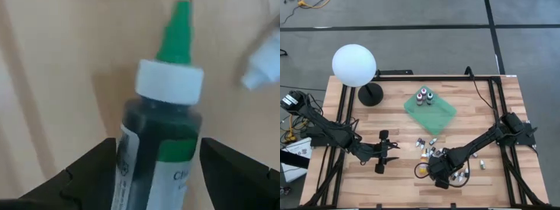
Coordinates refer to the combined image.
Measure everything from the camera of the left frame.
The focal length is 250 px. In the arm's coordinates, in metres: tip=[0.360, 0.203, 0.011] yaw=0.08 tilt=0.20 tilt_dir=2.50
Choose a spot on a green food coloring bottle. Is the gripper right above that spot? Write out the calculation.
Green food coloring bottle: pixel (157, 149)
Going straight down, the gripper lands at: (158, 146)
Gap right in the image ≈ 0.000 m
Gap up in the image ≈ 0.004 m
Image right, in the arm's axes = (cos(yaw), sin(yaw)) = (cos(0.08), sin(0.08)) = (0.997, 0.080)
Image up, in the arm's axes = (-sin(yaw), cos(yaw)) = (-0.080, 0.997)
Move = gap right × image right + gap up × image up = 0.000 × (0.997, 0.080) + 0.004 × (-0.080, 0.997) = (0.000, 0.004) m
New position = tip + move = (0.360, 0.203) + (0.000, 0.004) = (0.360, 0.207) m
Distance to move = √(0.000² + 0.004²) = 0.004 m
Lined up (within 0.02 m)? 0.004 < 0.02, so yes
